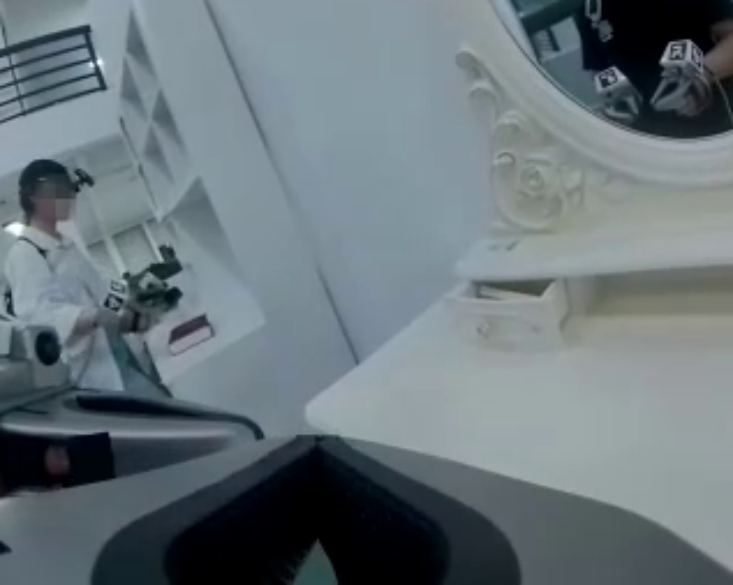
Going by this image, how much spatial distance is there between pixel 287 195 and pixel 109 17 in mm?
2282

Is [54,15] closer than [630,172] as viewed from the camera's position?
No

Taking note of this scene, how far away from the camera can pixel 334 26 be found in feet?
2.106

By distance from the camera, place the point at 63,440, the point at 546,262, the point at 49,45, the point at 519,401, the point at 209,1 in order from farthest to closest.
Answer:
the point at 49,45, the point at 209,1, the point at 546,262, the point at 519,401, the point at 63,440

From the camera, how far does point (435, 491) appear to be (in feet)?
0.271

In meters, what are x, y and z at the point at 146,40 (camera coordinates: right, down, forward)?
(-0.661, -0.766, 0.781)

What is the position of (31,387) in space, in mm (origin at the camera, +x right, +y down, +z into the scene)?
(-150, 47, 116)

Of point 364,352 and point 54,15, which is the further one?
point 54,15

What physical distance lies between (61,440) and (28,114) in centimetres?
371.9

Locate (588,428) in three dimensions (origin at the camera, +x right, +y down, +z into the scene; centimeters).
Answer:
(21.3, 13.3, 30.2)

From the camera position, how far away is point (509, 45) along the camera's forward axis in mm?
423

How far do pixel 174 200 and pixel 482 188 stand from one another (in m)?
1.175

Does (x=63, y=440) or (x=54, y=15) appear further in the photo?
(x=54, y=15)

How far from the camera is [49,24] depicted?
6.689ft

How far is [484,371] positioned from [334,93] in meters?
0.682

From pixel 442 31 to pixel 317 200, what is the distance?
58.7cm

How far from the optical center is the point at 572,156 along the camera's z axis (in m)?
0.448

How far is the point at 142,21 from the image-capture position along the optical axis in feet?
2.483

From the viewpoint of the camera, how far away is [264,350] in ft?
3.494

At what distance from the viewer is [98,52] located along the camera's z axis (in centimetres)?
220.4

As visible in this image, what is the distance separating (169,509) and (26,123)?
3.721 metres

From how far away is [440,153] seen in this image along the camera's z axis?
2.082 feet

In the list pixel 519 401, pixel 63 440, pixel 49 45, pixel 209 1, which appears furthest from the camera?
pixel 49 45
